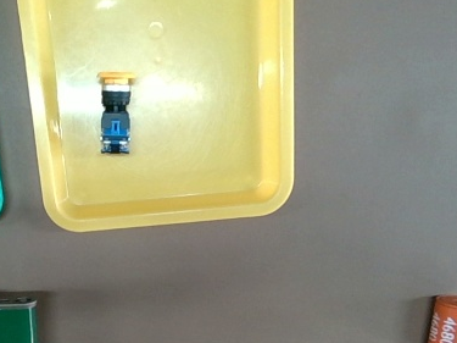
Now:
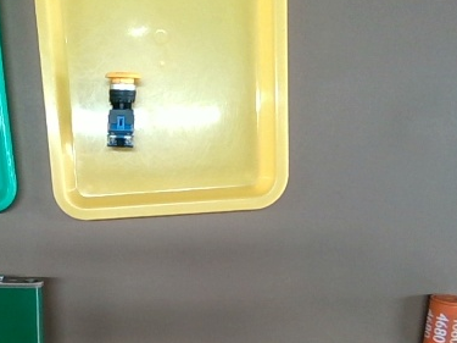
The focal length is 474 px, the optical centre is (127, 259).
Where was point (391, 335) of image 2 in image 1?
[395, 338]
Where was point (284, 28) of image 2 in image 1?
[290, 21]
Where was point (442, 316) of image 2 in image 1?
[450, 320]
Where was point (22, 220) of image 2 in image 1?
[10, 232]
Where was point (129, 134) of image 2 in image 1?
[125, 140]
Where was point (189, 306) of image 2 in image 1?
[190, 317]
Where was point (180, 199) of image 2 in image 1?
[180, 206]
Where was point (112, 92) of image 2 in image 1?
[105, 93]
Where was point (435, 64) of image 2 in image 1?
[446, 57]
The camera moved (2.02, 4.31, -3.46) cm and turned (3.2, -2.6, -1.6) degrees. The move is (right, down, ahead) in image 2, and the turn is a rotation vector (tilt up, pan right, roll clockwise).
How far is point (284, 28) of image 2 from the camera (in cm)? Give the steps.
Same point in image 1: (290, 21)
Lens distortion: small
With the camera's turn undone = (290, 21) rotated by (-3.2, 2.6, 1.6) degrees = (316, 54)
Shift in x = 316 - 284 = 32 px
Pixels from centre = 316 - 127 = 189 px
Depth = (focal length · move right - pixels from centre · move ahead) / shift = (474 · 2.02 - 189 · (-3.46)) / 32 = (957.48 - (-653.94)) / 32 = 1611.42 / 32 = 50.4 cm
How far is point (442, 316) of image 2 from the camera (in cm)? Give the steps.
Same point in image 1: (450, 320)
Lens distortion: too large to triangulate
Estimated depth ≈ 54.7 cm
